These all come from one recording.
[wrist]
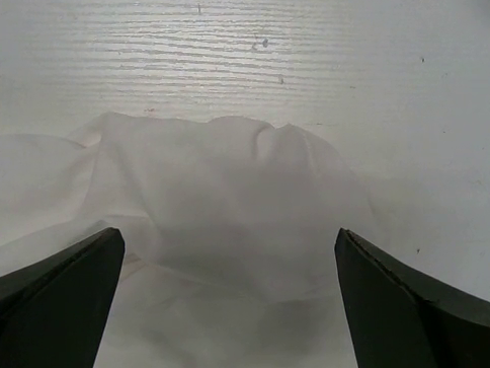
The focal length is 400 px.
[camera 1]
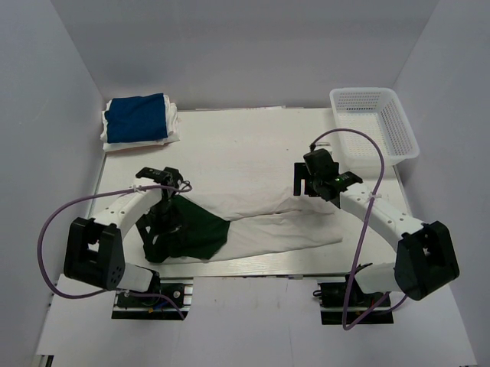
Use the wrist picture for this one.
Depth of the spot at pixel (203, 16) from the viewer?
22.0cm
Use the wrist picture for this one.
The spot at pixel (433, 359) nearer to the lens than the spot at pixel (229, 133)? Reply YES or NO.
YES
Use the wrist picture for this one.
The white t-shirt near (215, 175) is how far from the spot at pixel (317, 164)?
6.0cm
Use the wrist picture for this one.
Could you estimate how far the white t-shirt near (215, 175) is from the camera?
23.1cm
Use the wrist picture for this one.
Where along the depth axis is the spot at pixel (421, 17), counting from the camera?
22.3cm
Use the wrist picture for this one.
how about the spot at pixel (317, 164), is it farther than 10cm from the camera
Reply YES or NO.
YES
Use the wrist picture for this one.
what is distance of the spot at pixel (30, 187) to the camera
23.0cm
